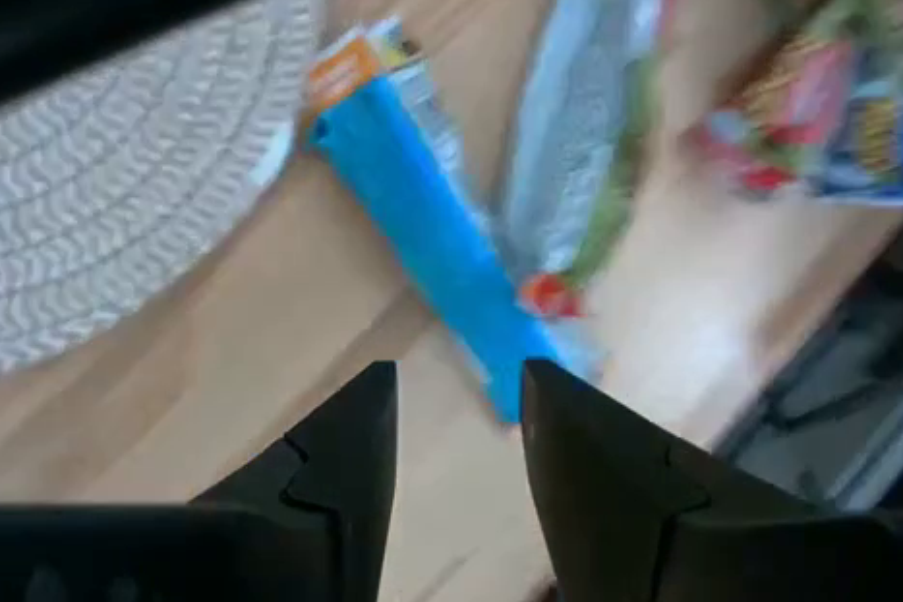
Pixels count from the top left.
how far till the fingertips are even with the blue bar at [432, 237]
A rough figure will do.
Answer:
Roughly 7 centimeters
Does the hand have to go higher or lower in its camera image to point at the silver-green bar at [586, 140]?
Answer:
Up
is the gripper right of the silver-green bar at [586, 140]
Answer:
No
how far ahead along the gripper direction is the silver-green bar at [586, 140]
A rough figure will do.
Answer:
Roughly 9 centimeters
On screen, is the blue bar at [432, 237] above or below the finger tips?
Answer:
Above
